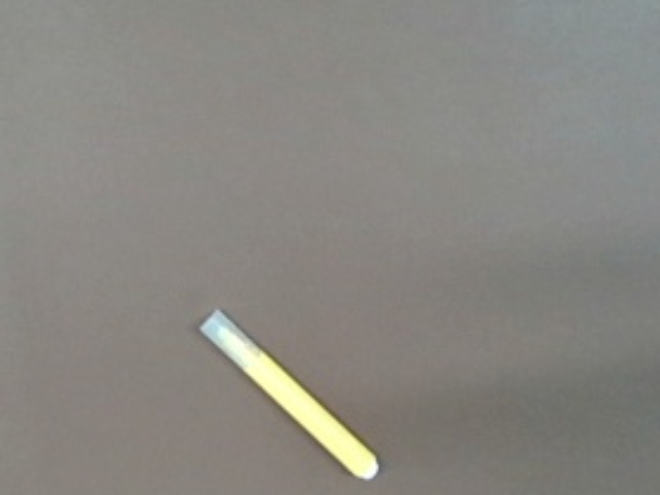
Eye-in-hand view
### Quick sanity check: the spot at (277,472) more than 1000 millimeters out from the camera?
No.

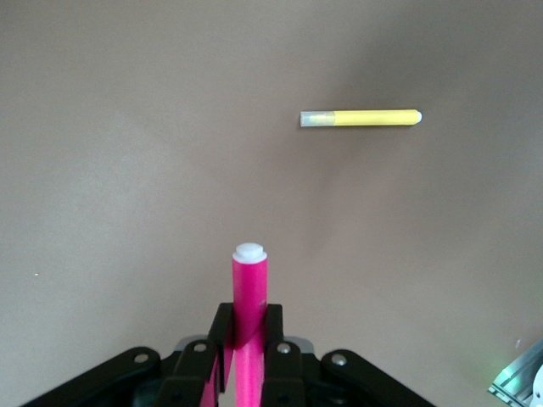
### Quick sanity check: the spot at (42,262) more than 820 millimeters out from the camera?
No.

